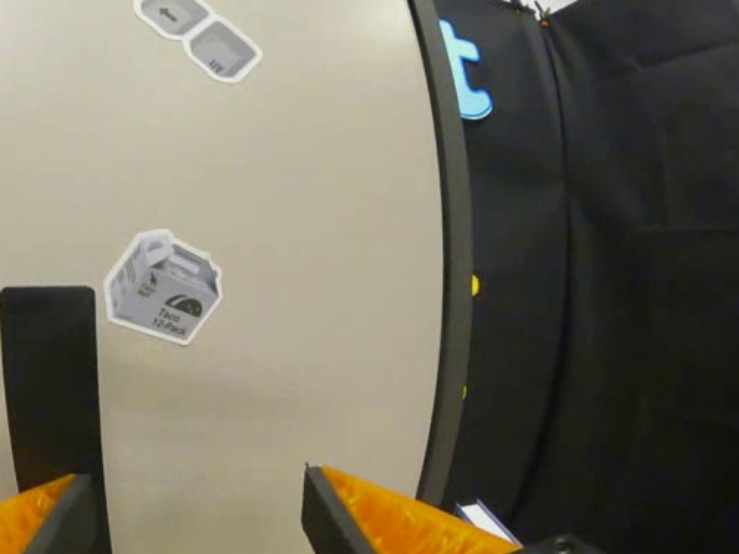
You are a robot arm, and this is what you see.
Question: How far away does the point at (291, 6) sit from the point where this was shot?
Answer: 24.1 centimeters

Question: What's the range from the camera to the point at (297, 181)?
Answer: 24.5 centimeters

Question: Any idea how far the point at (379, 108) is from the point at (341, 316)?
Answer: 13.5 centimeters

